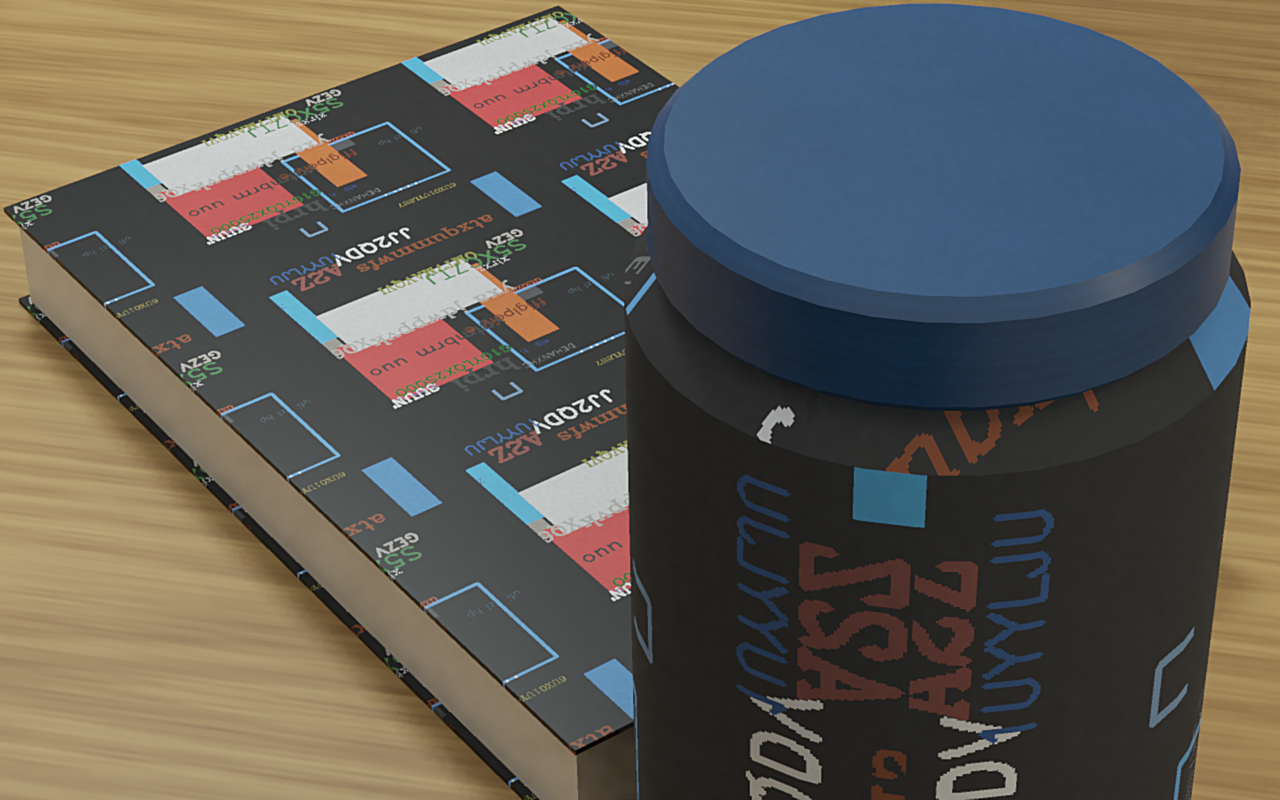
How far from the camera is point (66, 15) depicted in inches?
24.86

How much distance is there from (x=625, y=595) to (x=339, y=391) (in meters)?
0.069

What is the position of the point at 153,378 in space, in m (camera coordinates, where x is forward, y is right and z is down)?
(0.509, -0.080, -0.004)

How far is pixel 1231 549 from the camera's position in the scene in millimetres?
486

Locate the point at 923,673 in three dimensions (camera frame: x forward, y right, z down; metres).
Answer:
(0.348, 0.032, 0.031)

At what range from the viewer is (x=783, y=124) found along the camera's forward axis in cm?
35.2

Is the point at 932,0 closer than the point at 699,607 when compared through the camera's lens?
No

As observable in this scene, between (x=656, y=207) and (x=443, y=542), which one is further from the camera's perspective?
(x=443, y=542)

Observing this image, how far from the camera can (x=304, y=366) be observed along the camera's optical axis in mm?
496

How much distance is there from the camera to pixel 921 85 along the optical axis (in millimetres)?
358

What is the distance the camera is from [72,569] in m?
0.487

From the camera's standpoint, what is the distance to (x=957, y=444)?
33.2 centimetres

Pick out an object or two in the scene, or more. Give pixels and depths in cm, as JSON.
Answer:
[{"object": "jar", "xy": [930, 414], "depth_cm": 33.2}]

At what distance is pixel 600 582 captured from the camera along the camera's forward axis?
45.0 centimetres

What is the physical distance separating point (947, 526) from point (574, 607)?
12.0 centimetres

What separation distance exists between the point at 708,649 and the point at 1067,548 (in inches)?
1.83

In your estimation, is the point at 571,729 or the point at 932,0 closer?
the point at 571,729
